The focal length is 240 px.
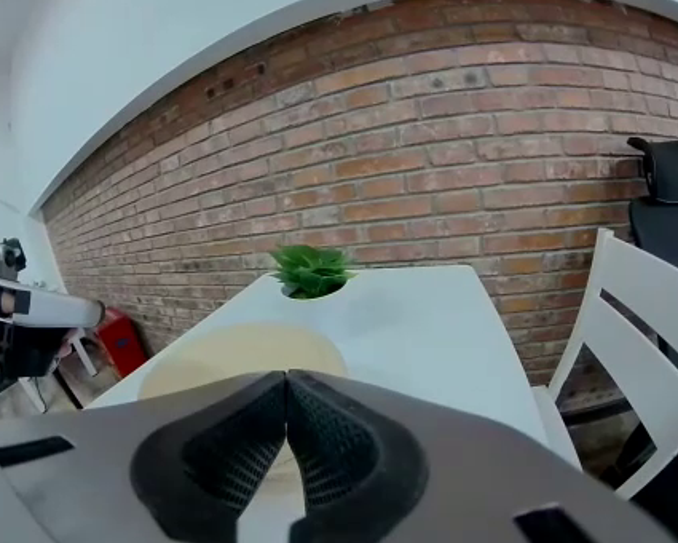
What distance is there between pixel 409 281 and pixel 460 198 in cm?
24.9

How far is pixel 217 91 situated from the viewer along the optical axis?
1.924 feet

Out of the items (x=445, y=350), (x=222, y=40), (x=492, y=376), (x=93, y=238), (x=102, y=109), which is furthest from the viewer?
(x=93, y=238)

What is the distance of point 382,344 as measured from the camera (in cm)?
37.8

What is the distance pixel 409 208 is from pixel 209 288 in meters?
0.779

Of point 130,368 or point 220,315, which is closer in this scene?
point 220,315

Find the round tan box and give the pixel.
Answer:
(238, 356)

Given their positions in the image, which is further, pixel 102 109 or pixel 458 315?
pixel 102 109

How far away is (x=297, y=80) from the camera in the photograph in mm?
546

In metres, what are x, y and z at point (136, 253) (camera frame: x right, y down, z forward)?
(-0.993, -0.082, 0.931)

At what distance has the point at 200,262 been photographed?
842 millimetres

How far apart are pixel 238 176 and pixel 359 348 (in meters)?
0.625

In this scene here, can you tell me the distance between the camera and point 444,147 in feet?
1.807

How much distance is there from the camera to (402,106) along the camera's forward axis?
0.532m

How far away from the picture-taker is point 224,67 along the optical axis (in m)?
0.552

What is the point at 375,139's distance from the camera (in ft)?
1.885

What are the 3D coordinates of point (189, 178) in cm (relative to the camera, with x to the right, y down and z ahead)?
(-52.7, -33.8, 71.9)

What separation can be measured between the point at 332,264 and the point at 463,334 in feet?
0.759
